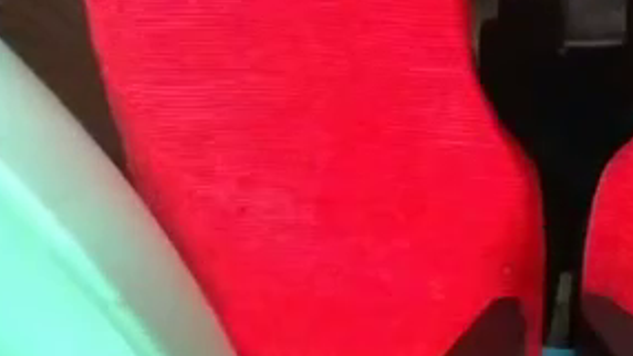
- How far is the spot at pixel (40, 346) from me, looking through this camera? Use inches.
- 5.4 inches
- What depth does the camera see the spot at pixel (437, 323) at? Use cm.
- 10.7 centimeters
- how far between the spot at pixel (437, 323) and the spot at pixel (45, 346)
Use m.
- 0.072 meters
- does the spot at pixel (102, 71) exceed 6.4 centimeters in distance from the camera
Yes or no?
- Yes
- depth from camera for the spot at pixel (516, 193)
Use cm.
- 9.2 centimeters
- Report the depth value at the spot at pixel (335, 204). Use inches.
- 4.0 inches
